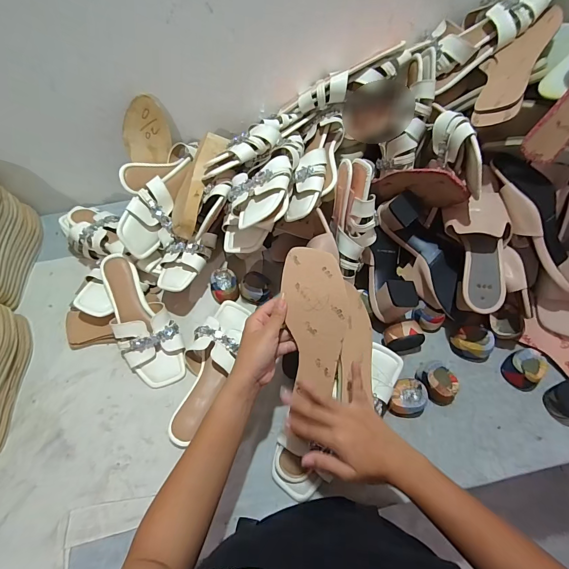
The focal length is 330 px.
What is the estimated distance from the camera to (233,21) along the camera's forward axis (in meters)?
0.523

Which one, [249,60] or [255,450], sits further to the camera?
[249,60]

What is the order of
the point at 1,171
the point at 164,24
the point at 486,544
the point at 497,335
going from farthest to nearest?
the point at 1,171, the point at 497,335, the point at 164,24, the point at 486,544

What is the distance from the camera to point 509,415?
0.527 meters

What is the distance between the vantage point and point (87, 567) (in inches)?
17.22

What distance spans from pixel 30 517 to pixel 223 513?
0.883 feet

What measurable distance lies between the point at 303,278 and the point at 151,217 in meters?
0.322

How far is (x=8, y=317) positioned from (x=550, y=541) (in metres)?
1.529

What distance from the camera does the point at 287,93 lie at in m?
0.631

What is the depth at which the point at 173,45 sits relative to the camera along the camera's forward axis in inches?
20.93

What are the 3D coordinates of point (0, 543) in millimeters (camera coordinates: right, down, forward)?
(-383, 349, 451)

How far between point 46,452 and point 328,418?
1.451 ft

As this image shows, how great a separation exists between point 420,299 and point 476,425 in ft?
0.698

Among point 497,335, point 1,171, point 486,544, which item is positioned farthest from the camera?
point 1,171

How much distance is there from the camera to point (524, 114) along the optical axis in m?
0.495

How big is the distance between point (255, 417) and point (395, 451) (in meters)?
0.240

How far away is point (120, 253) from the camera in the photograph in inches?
23.66

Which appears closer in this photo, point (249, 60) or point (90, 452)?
point (90, 452)

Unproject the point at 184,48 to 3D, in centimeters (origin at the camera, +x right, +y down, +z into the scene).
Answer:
(-16.2, -38.1, 53.9)

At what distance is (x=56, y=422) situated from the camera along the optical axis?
0.532 m

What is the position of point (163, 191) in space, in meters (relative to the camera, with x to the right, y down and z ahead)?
(-0.214, -0.166, 0.593)

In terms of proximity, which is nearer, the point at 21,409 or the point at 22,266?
the point at 21,409

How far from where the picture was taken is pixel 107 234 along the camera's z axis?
0.619m
